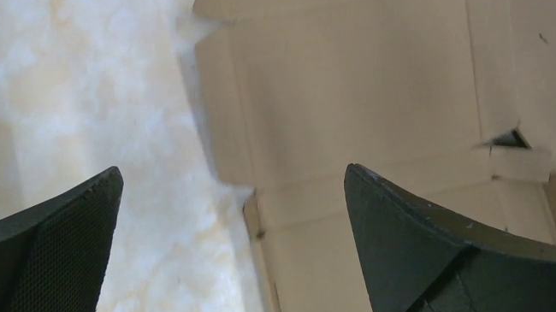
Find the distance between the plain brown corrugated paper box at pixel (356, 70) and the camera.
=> 29.2 cm, roughly.
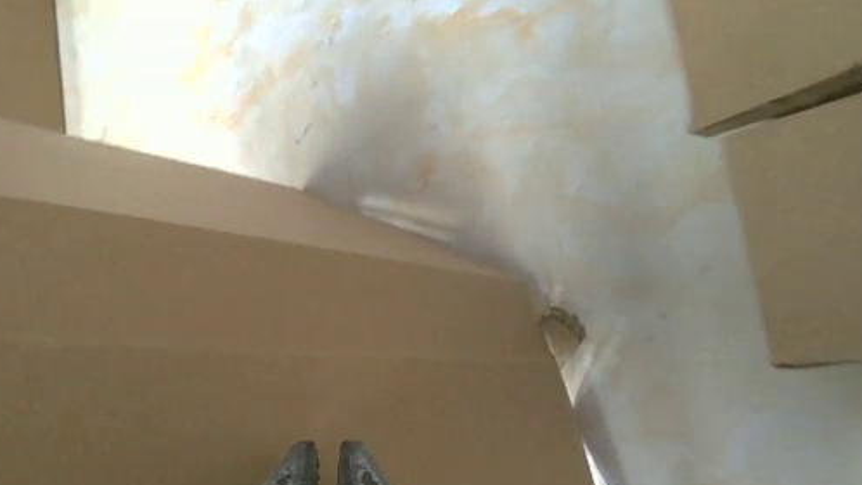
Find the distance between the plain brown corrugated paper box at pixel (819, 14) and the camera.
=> 15.6 cm, roughly.
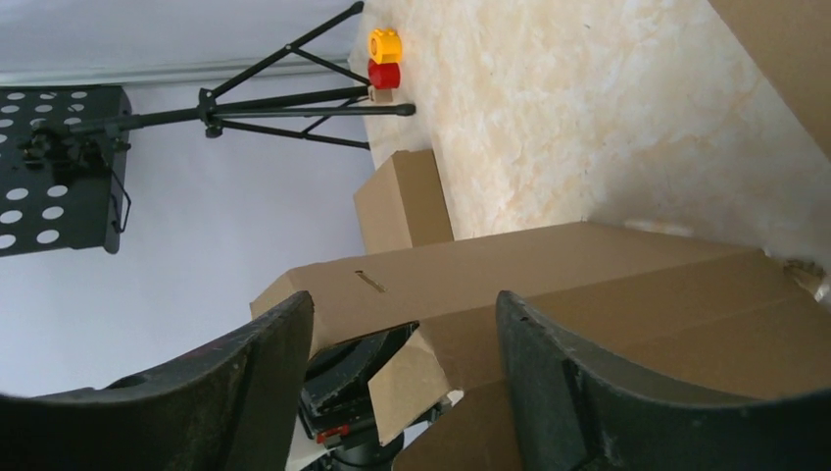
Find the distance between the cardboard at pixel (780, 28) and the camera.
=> 17.3 cm, roughly.
